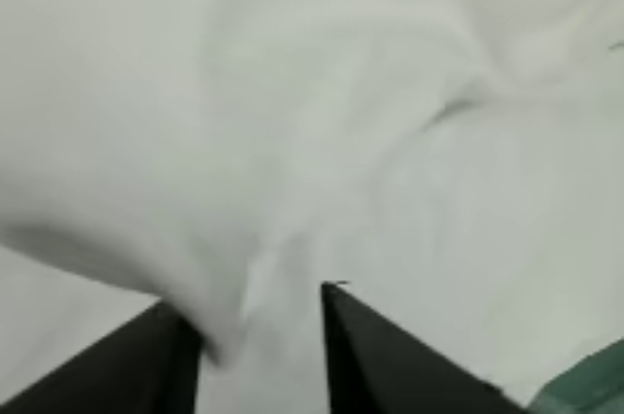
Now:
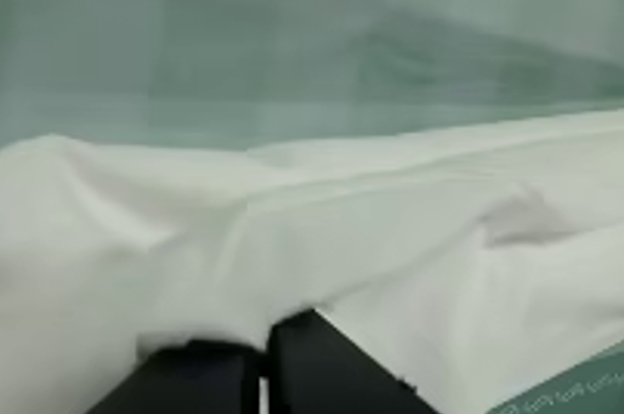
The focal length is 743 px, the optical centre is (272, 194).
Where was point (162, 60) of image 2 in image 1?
out of view
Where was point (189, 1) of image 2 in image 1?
out of view
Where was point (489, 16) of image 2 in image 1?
out of view
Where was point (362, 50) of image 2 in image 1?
out of view
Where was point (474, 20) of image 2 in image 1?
out of view
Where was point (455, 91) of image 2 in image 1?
out of view
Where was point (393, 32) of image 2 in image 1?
out of view
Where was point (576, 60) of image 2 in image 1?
out of view
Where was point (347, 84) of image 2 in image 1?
out of view
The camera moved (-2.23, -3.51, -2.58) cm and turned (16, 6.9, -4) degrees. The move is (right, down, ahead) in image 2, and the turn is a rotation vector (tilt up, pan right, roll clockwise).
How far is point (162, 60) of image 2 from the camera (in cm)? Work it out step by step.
In image 1: out of view, so can't triangulate
Depth ≈ 20.3 cm
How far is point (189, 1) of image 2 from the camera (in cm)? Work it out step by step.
In image 1: out of view, so can't triangulate
Depth ≈ 20.4 cm
